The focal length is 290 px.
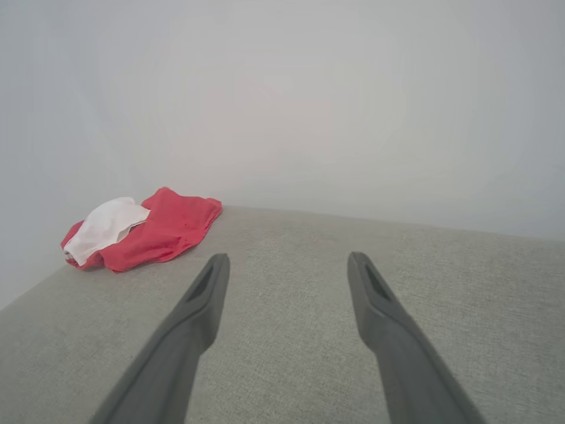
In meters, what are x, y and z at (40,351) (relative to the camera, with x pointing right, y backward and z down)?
(-0.283, -0.328, 0.163)

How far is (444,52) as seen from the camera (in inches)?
15.46

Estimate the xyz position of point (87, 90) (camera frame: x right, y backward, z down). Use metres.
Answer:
(-0.529, -0.769, -0.329)

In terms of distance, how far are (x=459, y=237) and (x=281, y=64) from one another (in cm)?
39.0

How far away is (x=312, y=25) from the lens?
0.45m

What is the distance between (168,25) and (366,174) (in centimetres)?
48.4

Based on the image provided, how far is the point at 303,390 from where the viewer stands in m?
0.22

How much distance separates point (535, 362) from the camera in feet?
0.66

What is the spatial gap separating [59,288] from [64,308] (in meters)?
0.07

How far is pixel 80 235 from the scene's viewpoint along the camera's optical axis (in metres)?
0.45

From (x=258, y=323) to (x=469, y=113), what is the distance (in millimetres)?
413

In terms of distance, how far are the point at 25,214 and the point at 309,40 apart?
0.86 meters

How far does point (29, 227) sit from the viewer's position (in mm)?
789

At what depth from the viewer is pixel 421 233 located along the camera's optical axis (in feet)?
1.19

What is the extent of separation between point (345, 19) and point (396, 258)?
0.35 meters

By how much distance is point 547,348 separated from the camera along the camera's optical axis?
20.9 cm

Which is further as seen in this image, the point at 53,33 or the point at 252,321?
the point at 53,33

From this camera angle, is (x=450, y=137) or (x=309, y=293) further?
(x=450, y=137)

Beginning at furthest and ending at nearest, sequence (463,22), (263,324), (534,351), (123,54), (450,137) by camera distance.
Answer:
(123,54)
(450,137)
(463,22)
(263,324)
(534,351)

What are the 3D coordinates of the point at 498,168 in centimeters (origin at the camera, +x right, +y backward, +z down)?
(33.0, -44.0, -6.6)

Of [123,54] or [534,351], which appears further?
[123,54]

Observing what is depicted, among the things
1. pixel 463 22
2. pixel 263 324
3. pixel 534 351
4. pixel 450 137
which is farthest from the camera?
pixel 450 137

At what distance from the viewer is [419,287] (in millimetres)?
283
